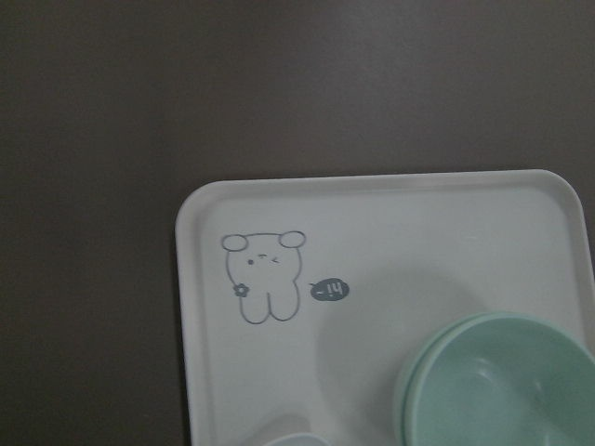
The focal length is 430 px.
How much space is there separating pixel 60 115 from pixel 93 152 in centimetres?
3.4

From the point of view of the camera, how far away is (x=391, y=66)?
1.120 ft

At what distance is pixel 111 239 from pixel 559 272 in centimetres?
33.6

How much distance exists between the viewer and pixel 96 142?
0.993 feet

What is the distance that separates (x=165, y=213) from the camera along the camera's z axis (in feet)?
0.99

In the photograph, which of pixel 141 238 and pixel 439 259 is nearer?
pixel 141 238

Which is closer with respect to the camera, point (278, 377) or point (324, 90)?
point (278, 377)

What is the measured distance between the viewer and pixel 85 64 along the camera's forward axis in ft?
1.01

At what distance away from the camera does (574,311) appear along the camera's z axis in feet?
1.10

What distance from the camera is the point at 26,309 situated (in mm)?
283

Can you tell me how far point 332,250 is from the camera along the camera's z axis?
0.32m

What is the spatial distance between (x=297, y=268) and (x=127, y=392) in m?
0.14

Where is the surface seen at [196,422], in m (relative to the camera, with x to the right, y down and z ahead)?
(-0.067, 0.131, 0.287)

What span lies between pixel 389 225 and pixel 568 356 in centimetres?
14.3

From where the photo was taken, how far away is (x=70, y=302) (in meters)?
0.29

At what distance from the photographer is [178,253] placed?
0.30 meters

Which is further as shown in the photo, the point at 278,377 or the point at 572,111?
the point at 572,111

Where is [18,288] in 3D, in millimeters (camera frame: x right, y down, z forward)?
(-184, 42, 284)

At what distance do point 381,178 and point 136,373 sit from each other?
220 millimetres

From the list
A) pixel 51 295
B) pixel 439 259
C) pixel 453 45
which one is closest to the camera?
pixel 51 295

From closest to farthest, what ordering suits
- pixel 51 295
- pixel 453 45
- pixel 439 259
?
pixel 51 295, pixel 439 259, pixel 453 45

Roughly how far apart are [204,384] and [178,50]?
0.24m

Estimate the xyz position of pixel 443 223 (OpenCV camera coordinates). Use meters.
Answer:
(0.111, -0.002, 0.329)
